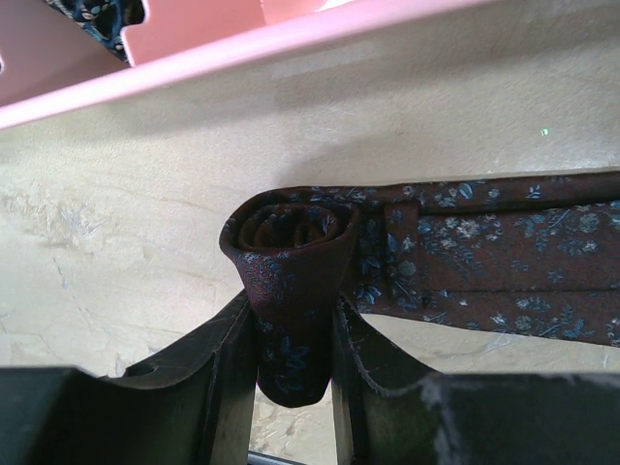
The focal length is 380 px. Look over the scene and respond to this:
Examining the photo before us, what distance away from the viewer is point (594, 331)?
143mm

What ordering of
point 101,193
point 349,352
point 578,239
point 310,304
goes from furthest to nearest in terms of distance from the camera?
point 101,193
point 578,239
point 310,304
point 349,352

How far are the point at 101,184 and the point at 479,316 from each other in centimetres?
21.0

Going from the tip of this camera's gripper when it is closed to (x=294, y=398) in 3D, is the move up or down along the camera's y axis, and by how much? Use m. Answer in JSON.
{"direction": "down", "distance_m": 0.028}

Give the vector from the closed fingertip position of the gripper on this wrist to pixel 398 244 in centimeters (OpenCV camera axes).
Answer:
(4.1, -2.1, 0.3)

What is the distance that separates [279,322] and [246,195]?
0.290 ft

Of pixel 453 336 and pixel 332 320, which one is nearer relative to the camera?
pixel 332 320

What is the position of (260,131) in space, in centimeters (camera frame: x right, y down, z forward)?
(-2.5, -4.7, 16.9)

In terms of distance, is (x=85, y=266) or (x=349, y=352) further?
(x=85, y=266)

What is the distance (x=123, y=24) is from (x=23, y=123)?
40 millimetres

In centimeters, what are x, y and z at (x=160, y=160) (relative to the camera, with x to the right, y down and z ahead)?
(-8.1, -3.9, 19.4)

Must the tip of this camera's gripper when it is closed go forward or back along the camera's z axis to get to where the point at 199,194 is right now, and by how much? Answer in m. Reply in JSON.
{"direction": "forward", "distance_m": 0.046}

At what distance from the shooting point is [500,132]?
0.137 m

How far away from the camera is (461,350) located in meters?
0.178

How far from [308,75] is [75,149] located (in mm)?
147

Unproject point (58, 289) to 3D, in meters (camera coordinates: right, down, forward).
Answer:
(-0.187, 0.039, 0.271)

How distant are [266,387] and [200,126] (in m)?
0.122

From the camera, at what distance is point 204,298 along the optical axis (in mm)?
223

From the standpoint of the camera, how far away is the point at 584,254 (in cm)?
13.4

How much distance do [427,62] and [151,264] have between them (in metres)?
0.185

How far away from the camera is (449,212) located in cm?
14.7

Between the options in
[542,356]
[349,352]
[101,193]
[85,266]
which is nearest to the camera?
[349,352]

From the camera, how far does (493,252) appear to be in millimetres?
143

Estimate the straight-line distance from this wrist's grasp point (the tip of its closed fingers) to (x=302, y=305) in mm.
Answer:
37

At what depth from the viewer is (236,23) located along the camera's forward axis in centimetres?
12.8

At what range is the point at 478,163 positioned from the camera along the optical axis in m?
0.143

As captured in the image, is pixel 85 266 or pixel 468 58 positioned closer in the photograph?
pixel 468 58
